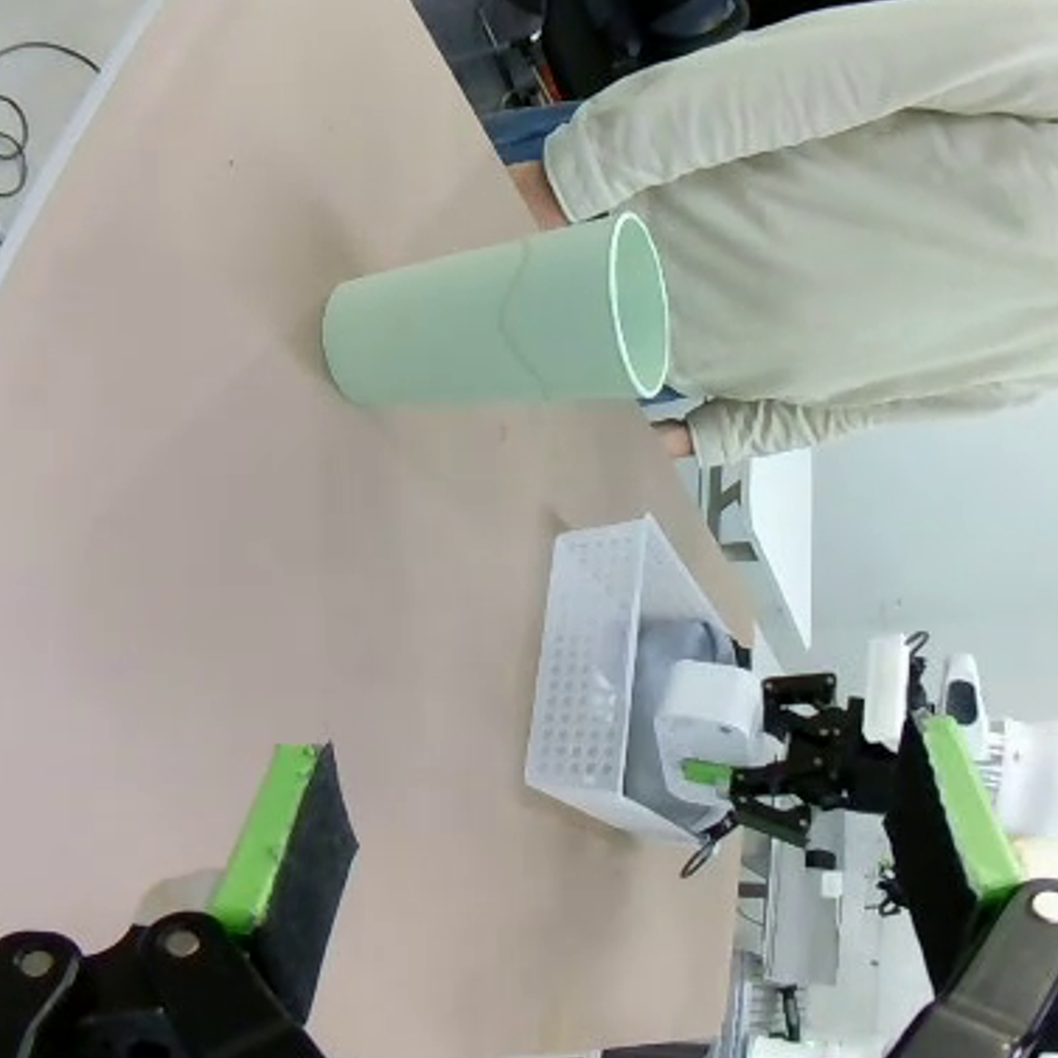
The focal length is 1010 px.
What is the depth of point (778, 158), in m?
0.846
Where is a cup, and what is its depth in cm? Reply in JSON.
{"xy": [486, 329], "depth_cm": 45.7}
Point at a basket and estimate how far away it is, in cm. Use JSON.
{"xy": [596, 683], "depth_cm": 69.2}
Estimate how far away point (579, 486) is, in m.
0.816
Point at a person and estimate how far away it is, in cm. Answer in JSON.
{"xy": [905, 234], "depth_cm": 83.6}
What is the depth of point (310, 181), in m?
0.495
